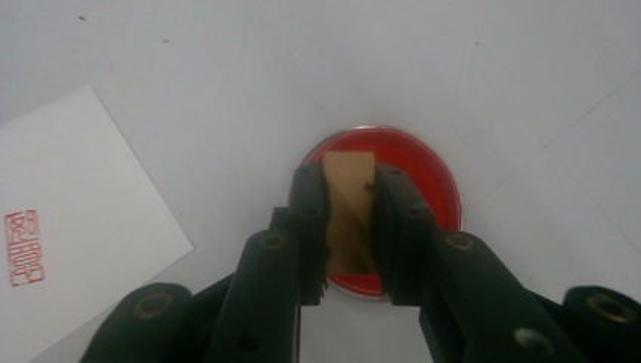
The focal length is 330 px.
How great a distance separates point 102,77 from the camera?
0.166 meters

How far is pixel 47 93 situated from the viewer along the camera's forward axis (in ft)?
0.533

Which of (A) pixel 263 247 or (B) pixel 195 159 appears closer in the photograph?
(A) pixel 263 247

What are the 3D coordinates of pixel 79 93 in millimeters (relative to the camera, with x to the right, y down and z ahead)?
(-120, -44, 163)

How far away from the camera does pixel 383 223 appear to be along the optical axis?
86 mm

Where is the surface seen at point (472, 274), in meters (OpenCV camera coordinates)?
(0.029, 0.018, 0.062)

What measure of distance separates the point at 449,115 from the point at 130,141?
0.163 metres

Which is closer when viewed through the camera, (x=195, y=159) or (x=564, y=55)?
(x=195, y=159)

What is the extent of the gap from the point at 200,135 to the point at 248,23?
2.67 inches

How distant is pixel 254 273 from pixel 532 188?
163 mm

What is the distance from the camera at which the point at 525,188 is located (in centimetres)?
16.9

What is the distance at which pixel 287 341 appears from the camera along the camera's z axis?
49mm

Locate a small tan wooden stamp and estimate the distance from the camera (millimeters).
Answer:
[349,200], 99 millimeters

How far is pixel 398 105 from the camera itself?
174 mm

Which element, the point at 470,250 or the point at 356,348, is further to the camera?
the point at 356,348

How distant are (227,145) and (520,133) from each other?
154 millimetres

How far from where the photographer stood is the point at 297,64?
0.175 m

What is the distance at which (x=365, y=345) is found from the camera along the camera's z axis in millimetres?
148
